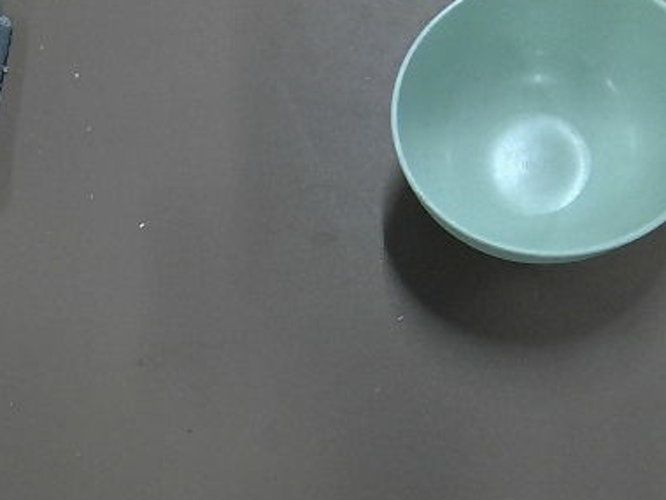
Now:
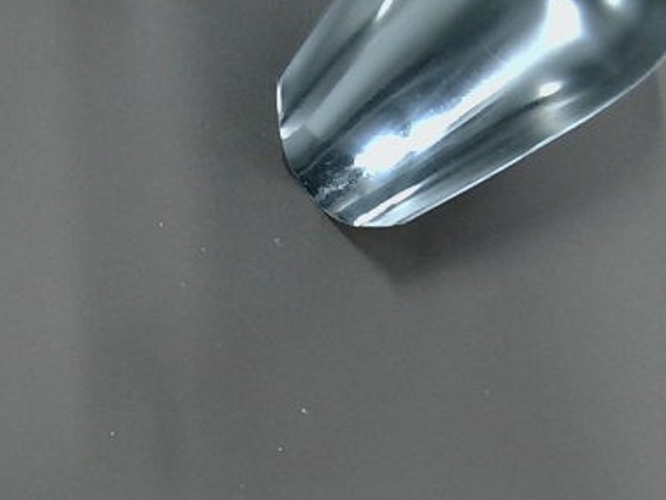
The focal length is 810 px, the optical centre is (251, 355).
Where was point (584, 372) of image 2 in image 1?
out of view
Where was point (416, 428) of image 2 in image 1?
out of view
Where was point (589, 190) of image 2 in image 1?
out of view
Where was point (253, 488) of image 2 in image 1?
out of view
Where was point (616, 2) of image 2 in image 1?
out of view
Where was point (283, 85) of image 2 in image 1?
out of view
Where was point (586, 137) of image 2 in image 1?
out of view
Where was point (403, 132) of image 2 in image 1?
out of view
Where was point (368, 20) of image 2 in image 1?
out of view
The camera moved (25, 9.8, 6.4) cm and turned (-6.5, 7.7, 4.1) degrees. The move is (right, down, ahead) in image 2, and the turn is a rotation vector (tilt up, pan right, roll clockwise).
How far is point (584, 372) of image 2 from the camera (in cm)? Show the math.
Same point in image 1: out of view, so can't triangulate
Estimated depth ≈ 29.0 cm
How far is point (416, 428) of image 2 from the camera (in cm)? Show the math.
Same point in image 1: out of view, so can't triangulate
Estimated depth ≈ 29.2 cm
